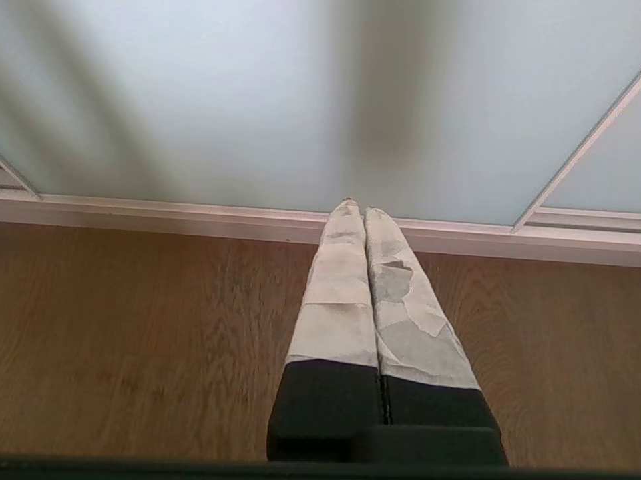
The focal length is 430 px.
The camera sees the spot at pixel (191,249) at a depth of 78.2 centimeters.
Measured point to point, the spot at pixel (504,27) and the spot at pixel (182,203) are 54.7 centimeters apart.
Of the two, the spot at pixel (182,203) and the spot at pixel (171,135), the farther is the spot at pixel (182,203).
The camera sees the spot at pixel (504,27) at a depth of 38.5 centimeters.
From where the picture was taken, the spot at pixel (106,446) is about 63.4 centimeters away.
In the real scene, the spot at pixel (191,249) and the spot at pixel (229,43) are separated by 43.5 centimeters, point to point.
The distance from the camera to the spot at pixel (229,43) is 43.1 centimeters.
